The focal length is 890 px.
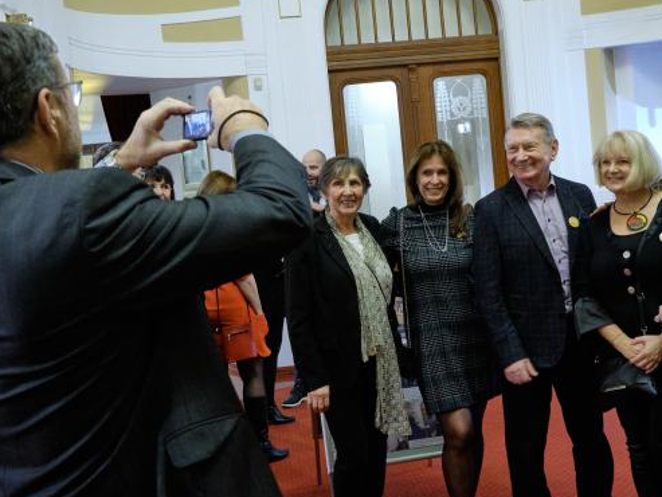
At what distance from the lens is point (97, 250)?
1.02 metres

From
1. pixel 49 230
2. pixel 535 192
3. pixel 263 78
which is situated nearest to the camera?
pixel 49 230

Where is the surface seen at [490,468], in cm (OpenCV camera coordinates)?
(76, 104, 422)

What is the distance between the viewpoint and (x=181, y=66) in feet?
24.5

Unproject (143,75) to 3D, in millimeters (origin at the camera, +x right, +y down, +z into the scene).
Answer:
(-1544, -1418, 7353)

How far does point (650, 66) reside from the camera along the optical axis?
818 centimetres

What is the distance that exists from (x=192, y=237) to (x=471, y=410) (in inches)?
90.9

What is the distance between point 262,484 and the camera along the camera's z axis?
3.79 ft

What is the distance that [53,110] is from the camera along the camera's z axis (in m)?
1.13

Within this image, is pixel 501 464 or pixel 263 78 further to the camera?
pixel 263 78

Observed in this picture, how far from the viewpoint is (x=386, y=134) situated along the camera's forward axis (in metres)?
8.05

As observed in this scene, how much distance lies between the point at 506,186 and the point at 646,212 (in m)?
0.48

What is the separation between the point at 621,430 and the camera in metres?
4.66

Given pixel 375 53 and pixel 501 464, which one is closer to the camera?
pixel 501 464

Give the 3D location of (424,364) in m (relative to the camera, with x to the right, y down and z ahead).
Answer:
(0.34, 0.41, 3.19)

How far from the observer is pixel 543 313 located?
301 cm

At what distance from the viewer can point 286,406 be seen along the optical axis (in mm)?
5970

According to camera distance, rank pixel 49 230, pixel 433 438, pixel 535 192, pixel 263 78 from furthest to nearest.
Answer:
pixel 263 78, pixel 433 438, pixel 535 192, pixel 49 230

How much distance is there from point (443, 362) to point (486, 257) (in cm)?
41

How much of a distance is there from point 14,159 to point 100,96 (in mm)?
8117

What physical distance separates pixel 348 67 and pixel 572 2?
205 cm

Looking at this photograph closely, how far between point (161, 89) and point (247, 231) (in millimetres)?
7484

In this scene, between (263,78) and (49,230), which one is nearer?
(49,230)
